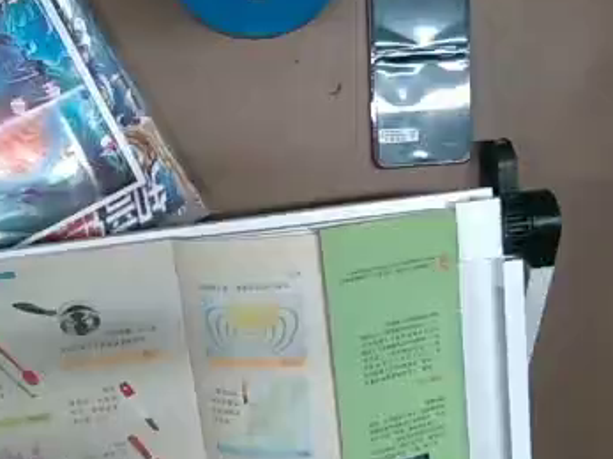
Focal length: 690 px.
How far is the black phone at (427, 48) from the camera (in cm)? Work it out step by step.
Real size ~ 7.4 cm
Opposite edges: (370, 50), (469, 48)
Apparent size = sqrt((469 - 370)**2 + (50 - 48)**2) = 99 px
Depth = focal length * real size / apparent size = 690 * 7.4 / 99 = 51.6 cm
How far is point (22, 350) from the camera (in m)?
0.42
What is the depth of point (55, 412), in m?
0.43
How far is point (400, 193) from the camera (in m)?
0.54
